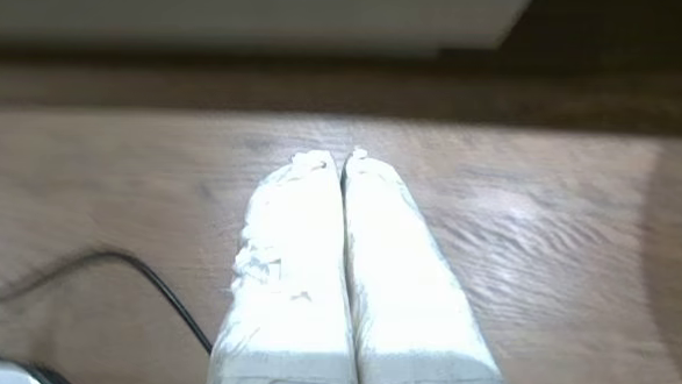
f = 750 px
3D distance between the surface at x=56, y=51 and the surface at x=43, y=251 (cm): 24.9
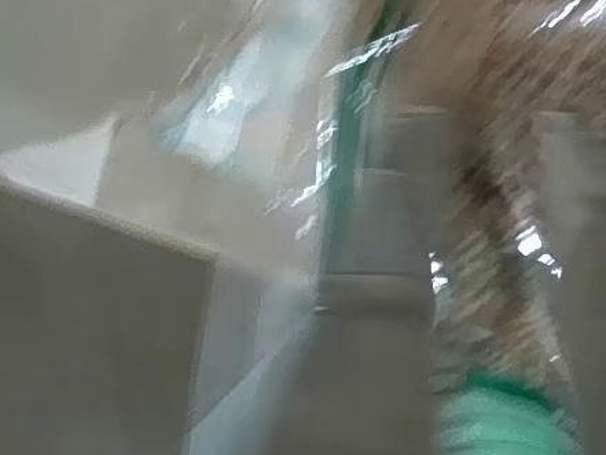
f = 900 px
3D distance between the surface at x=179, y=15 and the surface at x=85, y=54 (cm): 3.0
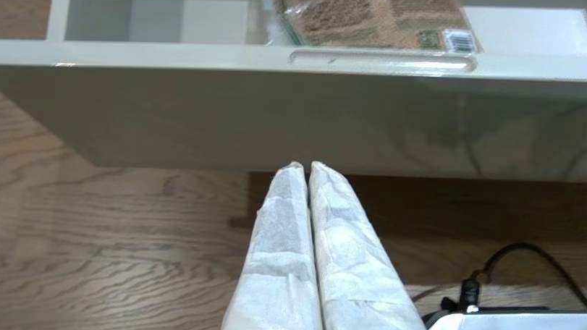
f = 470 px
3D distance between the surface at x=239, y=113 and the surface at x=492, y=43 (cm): 35.3
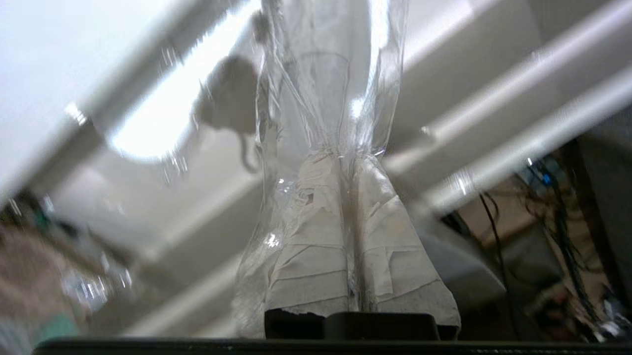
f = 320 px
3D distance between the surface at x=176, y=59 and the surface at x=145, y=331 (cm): 32.9
